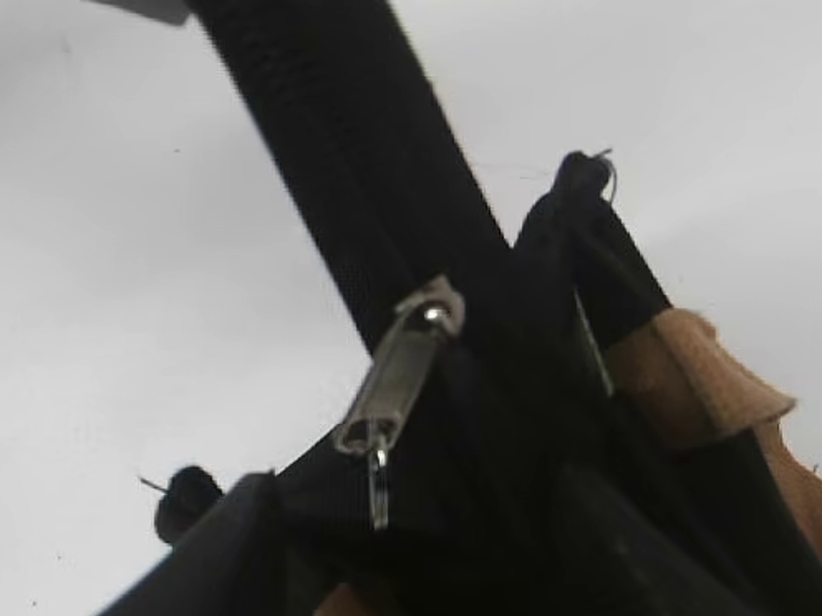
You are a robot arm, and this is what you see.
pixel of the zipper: (340, 149)
